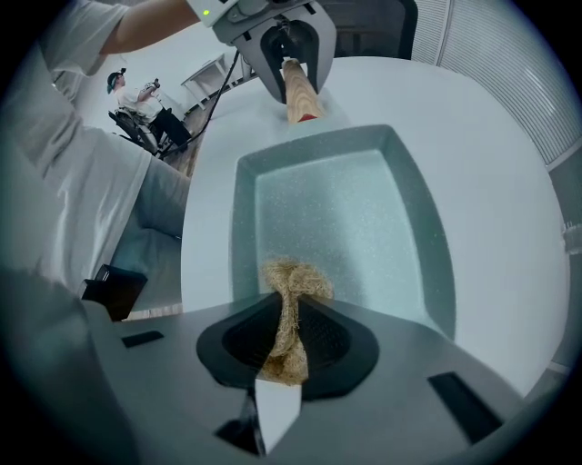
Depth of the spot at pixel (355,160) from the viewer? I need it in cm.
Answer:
12.5 cm.
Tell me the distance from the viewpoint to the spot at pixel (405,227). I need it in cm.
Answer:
10.0 cm.
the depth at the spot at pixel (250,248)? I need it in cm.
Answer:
12.5 cm.
